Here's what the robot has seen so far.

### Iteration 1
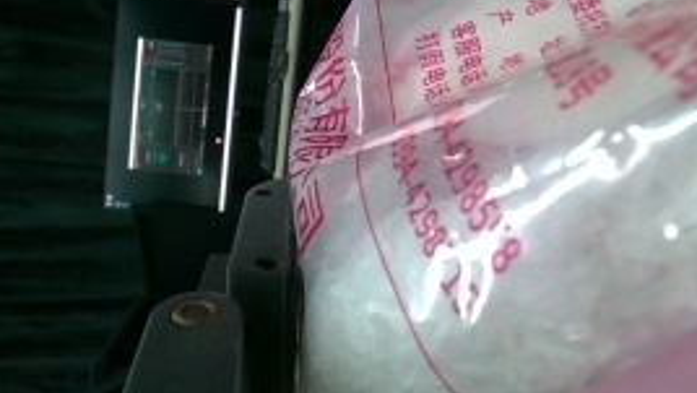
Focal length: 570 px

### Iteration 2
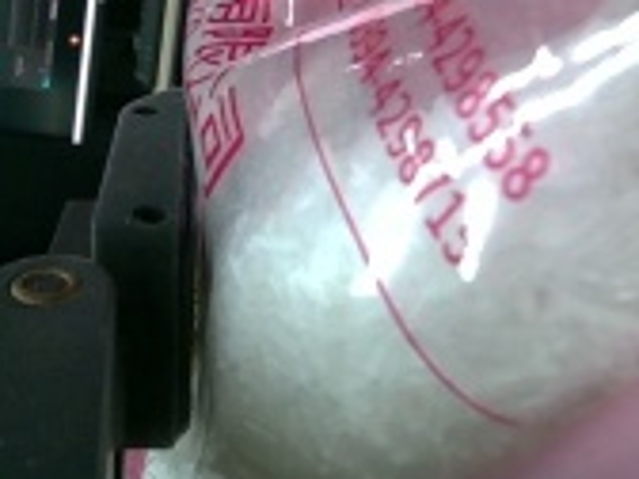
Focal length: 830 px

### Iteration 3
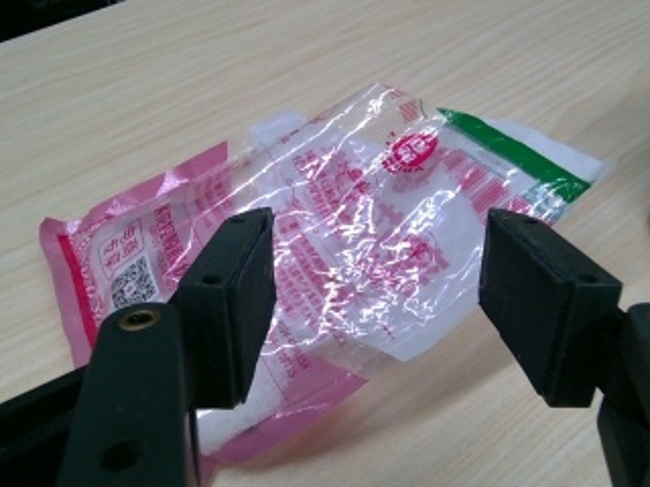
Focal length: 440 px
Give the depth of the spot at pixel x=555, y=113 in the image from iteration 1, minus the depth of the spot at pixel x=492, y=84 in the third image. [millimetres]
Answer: -203 millimetres
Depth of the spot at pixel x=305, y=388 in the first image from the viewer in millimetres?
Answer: 89 millimetres
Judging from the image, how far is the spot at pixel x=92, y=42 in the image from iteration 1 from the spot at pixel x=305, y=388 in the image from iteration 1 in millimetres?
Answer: 2309 millimetres
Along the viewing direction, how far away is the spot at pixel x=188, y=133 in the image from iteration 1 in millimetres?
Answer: 1715 millimetres
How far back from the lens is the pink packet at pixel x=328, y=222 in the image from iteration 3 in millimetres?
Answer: 191 millimetres
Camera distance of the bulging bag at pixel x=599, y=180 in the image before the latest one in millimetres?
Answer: 64 millimetres
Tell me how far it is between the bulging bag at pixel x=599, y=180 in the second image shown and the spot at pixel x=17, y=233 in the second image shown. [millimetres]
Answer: 1940 millimetres
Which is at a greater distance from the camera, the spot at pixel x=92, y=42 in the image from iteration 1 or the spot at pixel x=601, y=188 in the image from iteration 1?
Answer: The spot at pixel x=92, y=42 in the image from iteration 1
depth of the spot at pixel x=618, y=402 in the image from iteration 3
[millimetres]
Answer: 68 millimetres
